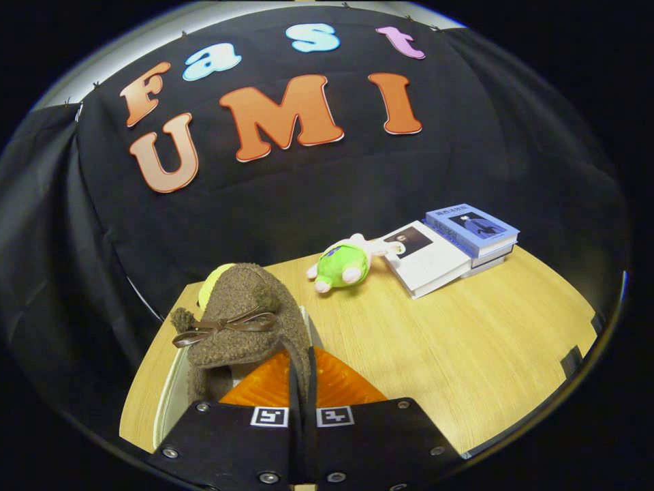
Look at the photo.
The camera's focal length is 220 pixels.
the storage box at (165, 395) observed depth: 137 millimetres
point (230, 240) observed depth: 758 millimetres
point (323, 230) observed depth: 789 millimetres
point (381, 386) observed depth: 281 millimetres
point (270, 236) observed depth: 771 millimetres
